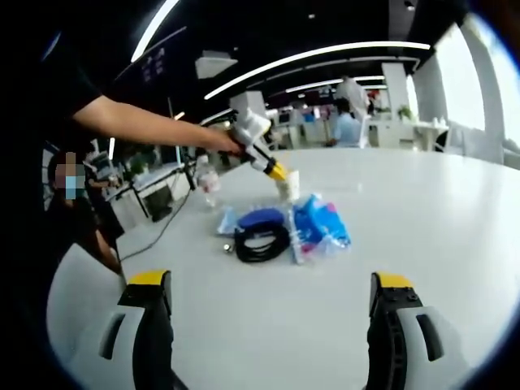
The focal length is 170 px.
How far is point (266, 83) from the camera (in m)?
4.96
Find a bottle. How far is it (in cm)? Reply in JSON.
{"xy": [208, 182], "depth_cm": 50.8}
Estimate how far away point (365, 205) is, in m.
0.38
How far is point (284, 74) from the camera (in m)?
4.46
